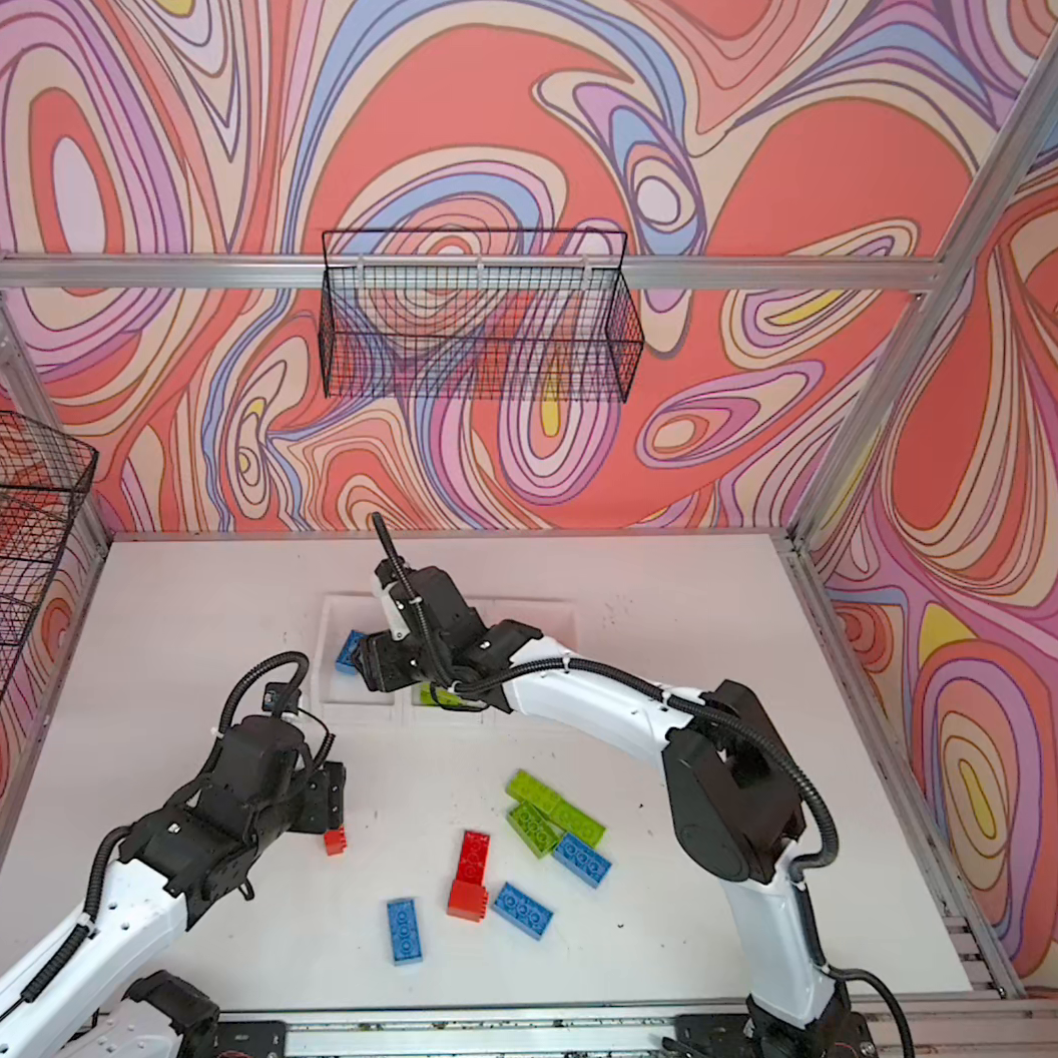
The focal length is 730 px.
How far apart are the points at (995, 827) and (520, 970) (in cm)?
58.7
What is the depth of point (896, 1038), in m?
0.717
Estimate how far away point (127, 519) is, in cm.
124.9
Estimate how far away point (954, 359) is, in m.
0.951
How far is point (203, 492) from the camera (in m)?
1.209
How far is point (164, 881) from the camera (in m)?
0.534
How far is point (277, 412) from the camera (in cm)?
110.8
